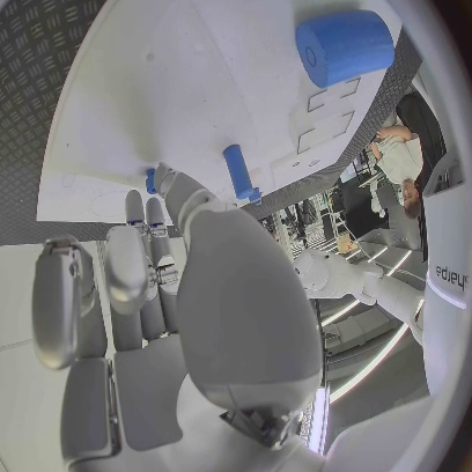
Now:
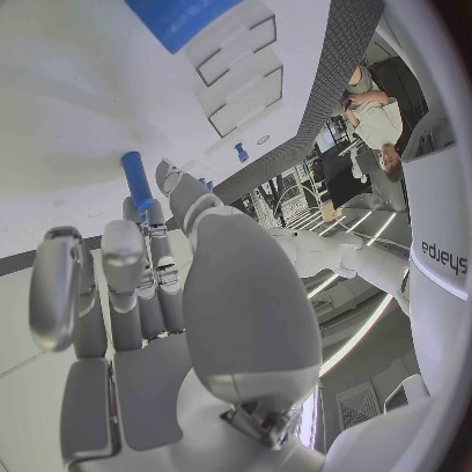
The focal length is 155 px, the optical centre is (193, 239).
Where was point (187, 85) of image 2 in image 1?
[292, 105]
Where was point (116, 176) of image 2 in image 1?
[206, 163]
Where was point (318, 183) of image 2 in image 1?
[337, 213]
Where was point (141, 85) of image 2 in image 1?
[268, 91]
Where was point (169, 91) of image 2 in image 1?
[280, 105]
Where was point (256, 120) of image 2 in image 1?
[316, 145]
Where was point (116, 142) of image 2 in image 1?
[226, 130]
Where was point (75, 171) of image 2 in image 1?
[180, 143]
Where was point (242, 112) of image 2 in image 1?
[318, 138]
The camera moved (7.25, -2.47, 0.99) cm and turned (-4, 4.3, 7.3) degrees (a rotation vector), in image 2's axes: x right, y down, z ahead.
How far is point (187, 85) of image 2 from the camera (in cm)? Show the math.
In image 1: (292, 105)
Lens distortion: too large to triangulate
Estimated depth ≈ 9.2 cm
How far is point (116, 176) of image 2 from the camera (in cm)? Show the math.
In image 1: (206, 163)
Lens distortion: too large to triangulate
Estimated depth ≈ 14.4 cm
